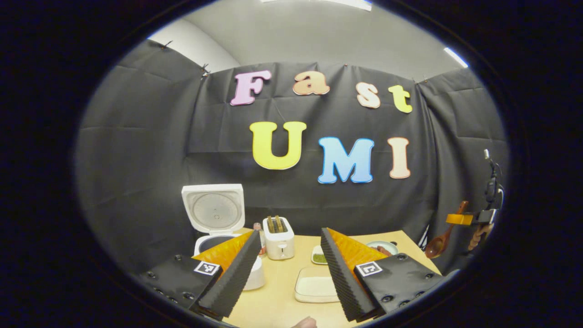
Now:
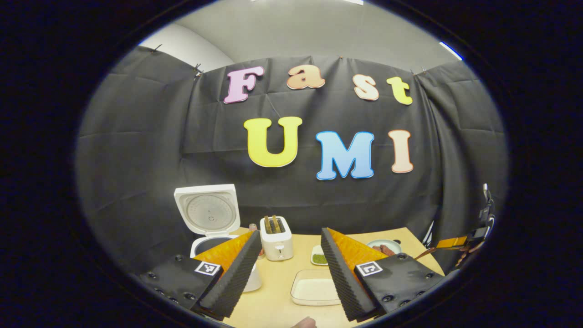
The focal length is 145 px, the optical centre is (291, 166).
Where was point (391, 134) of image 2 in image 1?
[390, 141]
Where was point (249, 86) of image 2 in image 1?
[256, 90]
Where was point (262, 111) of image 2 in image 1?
[268, 115]
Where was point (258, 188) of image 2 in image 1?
[261, 190]
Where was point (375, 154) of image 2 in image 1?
[374, 160]
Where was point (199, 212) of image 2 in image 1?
[205, 211]
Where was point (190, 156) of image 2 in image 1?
[194, 155]
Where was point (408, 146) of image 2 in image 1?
[406, 153]
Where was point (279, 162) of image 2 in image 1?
[283, 165]
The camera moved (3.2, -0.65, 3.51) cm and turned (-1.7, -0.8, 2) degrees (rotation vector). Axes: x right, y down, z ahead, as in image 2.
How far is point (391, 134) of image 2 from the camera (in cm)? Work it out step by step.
Same point in image 1: (390, 141)
Lens distortion: too large to triangulate
Depth ≈ 72.6 cm
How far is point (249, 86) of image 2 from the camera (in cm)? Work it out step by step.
Same point in image 1: (256, 90)
Lens distortion: too large to triangulate
Depth ≈ 86.1 cm
